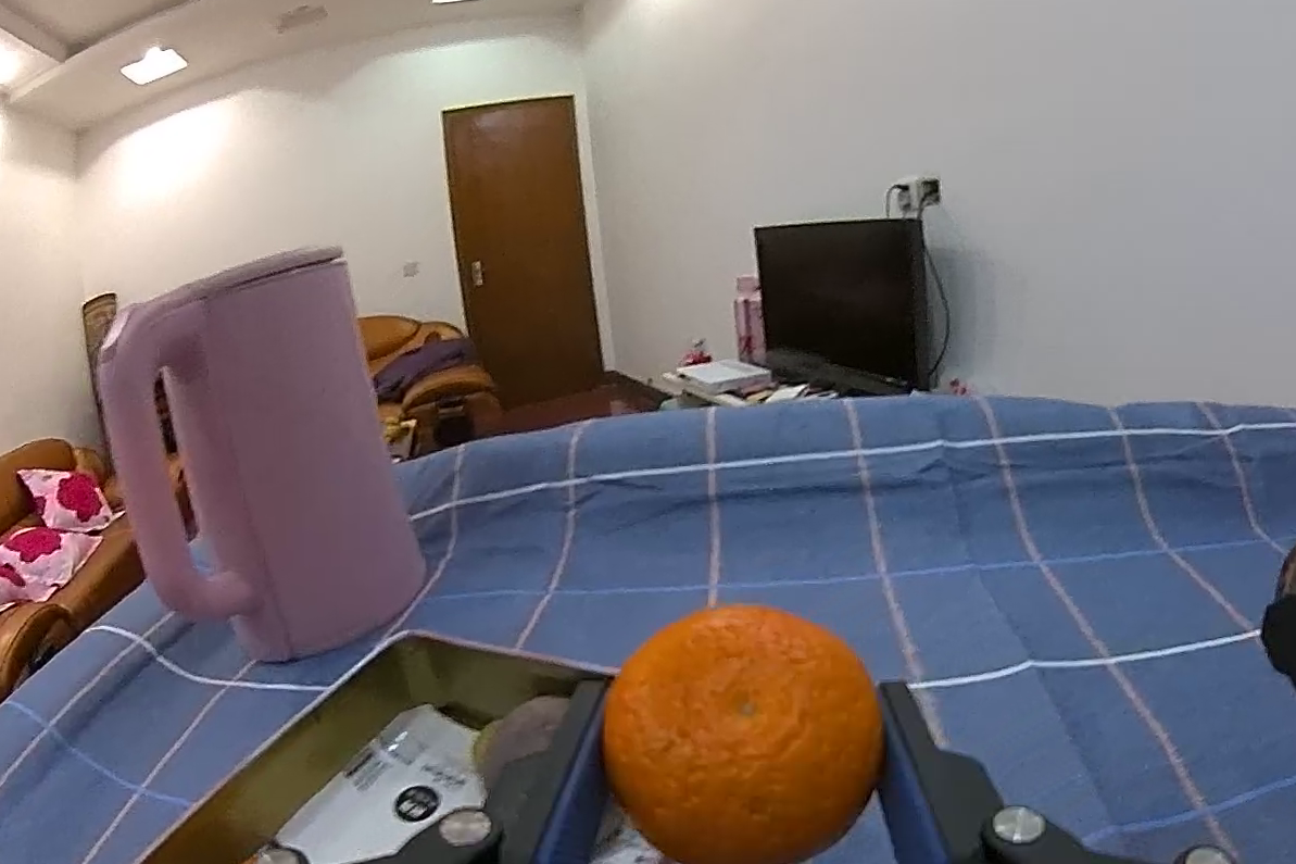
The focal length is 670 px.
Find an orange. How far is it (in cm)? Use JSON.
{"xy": [745, 722], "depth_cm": 9.4}
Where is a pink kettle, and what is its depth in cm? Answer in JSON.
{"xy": [256, 349], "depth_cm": 25.7}
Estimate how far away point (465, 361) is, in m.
3.24
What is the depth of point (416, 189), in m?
3.38
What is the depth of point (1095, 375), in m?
1.27
